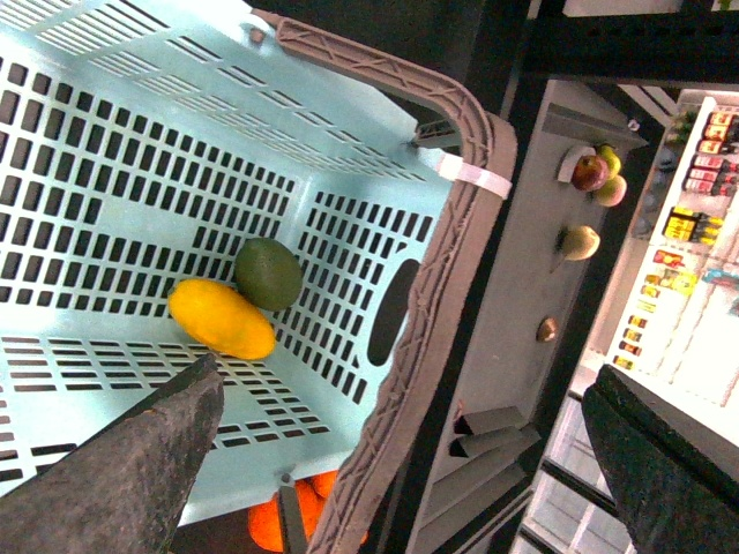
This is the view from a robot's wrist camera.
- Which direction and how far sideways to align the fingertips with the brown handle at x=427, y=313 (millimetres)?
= right by 17
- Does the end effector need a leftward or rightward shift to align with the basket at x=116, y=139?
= left
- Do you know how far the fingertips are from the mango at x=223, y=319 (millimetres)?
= 350
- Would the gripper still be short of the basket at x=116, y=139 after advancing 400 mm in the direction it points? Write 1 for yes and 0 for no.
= 0
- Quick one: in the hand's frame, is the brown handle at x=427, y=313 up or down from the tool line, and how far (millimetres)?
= down by 52
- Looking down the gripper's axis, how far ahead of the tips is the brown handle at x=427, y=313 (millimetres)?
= 98
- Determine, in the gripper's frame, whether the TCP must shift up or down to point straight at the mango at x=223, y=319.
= down
